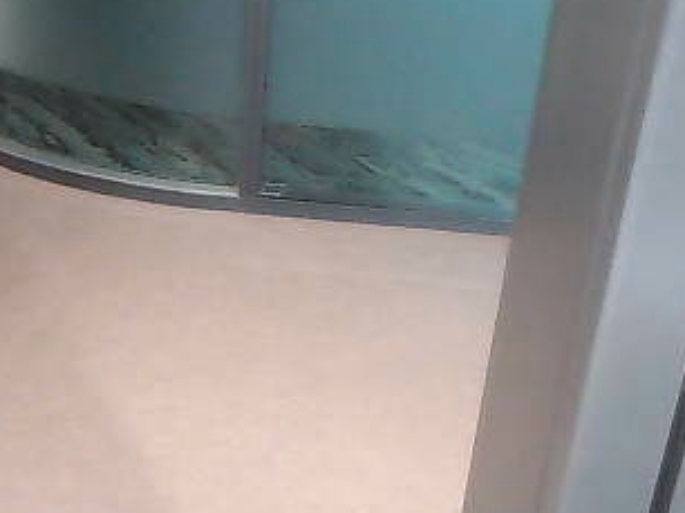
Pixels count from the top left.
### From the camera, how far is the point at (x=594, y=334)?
Approx. 8.5 in

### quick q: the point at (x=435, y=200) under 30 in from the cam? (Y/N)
N

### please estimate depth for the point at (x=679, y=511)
Approx. 9.2 in

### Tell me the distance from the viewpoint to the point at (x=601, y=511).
Approx. 9.2 in

